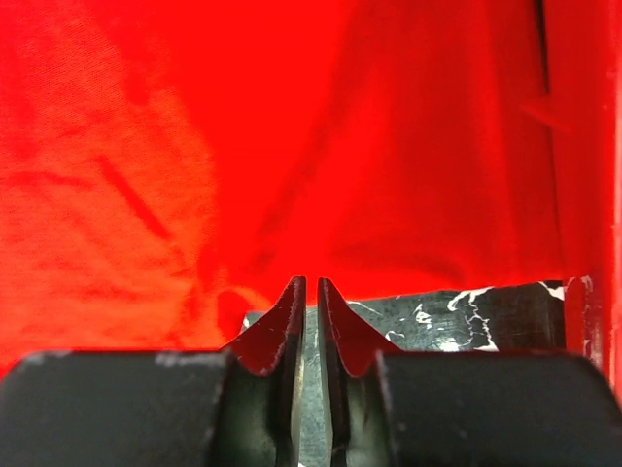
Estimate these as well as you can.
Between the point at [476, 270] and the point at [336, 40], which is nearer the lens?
Going with the point at [336, 40].

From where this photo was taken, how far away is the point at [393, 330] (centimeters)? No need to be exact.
About 17 centimetres.

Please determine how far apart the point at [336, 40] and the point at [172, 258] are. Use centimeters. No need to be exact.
Looks like 12 centimetres.

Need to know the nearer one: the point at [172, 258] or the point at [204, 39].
The point at [204, 39] is closest.

